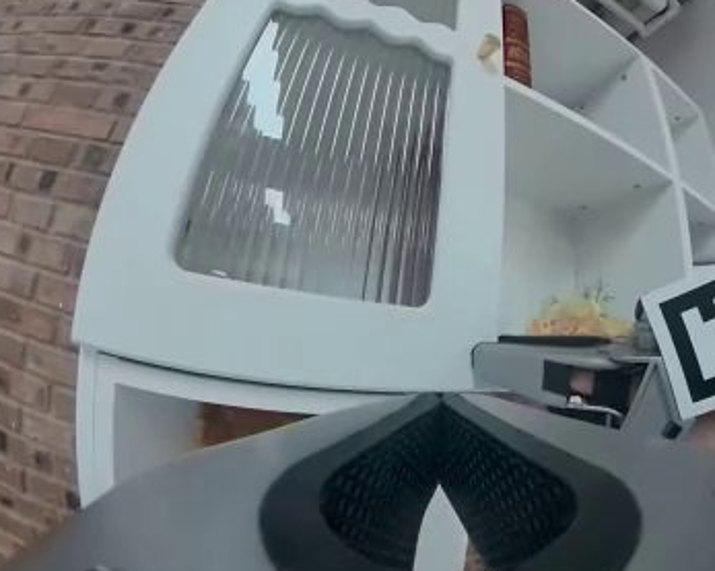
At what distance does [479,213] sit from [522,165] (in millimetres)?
273

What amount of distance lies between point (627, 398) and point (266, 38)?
0.364 meters

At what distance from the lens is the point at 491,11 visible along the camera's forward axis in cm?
25.7

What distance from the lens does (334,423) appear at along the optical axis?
0.096 meters

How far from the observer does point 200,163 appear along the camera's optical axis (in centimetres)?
20.5

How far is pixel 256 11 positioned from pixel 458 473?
0.346 meters

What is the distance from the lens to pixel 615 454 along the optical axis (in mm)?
57

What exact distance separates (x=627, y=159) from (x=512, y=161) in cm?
18.3

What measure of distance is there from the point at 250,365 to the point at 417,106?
0.781ft

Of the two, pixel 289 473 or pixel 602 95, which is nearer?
pixel 289 473

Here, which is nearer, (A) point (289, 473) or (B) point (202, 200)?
(A) point (289, 473)

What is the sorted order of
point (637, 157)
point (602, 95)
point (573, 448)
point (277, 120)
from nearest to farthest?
point (573, 448) < point (277, 120) < point (637, 157) < point (602, 95)

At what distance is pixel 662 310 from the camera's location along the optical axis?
0.100m

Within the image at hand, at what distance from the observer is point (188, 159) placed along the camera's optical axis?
0.201m

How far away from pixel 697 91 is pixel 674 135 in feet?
1.701

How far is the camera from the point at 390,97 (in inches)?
9.22

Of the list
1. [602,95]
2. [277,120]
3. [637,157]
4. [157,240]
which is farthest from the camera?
[602,95]

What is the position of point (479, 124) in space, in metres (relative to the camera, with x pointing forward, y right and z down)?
(0.240, 0.105, -0.145)

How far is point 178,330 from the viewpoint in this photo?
0.195 m

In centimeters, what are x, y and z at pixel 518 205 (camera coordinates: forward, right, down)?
(52.3, 30.3, -15.0)

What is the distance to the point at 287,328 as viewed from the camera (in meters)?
0.206

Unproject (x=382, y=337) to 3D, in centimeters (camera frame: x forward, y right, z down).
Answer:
(21.5, 1.6, 3.6)

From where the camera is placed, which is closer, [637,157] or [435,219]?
[435,219]
